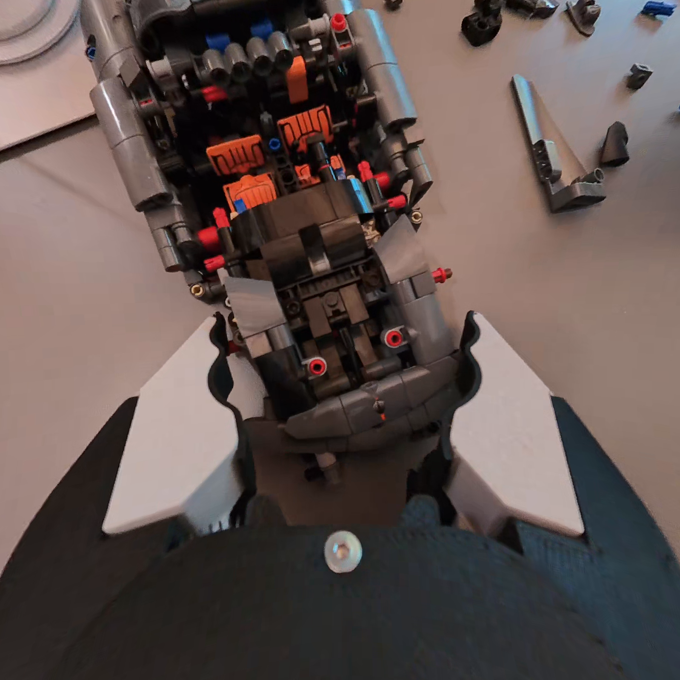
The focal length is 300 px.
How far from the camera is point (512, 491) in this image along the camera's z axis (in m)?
0.061

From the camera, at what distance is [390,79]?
12.3 centimetres

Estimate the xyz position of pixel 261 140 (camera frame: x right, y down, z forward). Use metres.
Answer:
(-0.034, -0.086, 0.132)

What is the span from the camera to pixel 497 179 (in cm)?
16.7

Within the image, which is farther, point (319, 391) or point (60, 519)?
point (319, 391)

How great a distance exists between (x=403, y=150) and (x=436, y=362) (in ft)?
0.298

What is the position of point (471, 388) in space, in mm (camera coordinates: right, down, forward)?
(41, 15, 94)

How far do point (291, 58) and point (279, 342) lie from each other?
0.104 metres

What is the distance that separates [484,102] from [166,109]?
16.7 centimetres

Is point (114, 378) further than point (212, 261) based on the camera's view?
Yes

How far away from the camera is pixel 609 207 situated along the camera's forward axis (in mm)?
165

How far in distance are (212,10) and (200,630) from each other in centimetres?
16.4

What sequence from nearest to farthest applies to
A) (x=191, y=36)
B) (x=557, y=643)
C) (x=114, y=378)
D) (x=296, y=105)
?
(x=557, y=643) → (x=191, y=36) → (x=296, y=105) → (x=114, y=378)

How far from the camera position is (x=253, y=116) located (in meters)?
0.131

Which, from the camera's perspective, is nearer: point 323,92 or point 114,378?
point 323,92

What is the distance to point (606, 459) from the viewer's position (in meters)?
0.066

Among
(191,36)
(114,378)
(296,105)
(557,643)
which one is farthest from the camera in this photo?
(114,378)

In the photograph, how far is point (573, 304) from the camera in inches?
6.20

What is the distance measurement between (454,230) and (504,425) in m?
0.121

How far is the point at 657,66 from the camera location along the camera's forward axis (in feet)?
0.578

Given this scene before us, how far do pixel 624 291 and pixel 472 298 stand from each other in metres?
0.081

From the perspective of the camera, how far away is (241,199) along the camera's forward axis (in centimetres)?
13.1

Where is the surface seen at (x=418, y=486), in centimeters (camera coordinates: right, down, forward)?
(3.7, 7.0, 14.4)
